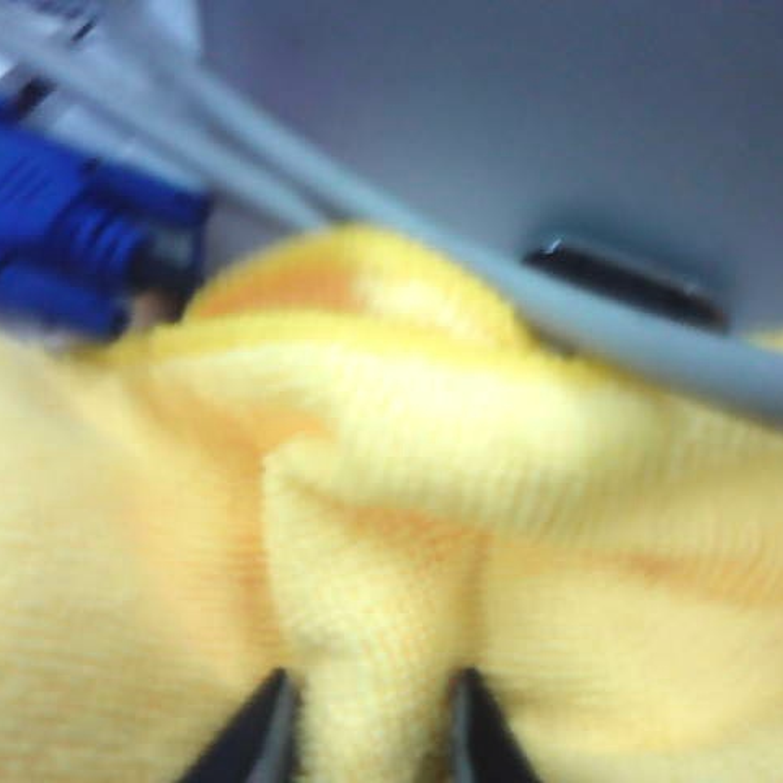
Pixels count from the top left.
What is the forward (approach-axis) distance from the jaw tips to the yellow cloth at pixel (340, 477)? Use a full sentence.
The along-axis distance from the fingertips to the yellow cloth at pixel (340, 477) works out to 0.6 cm.

